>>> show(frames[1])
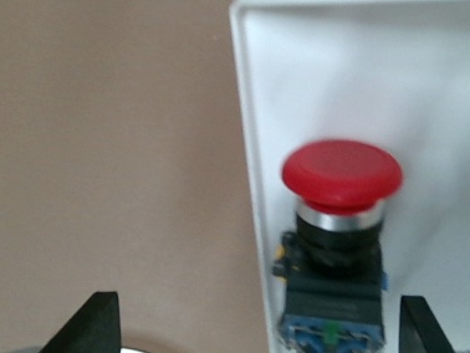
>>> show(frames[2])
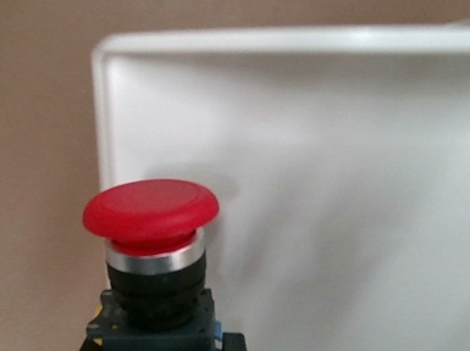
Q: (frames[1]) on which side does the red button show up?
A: Right.
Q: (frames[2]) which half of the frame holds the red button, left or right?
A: Left.
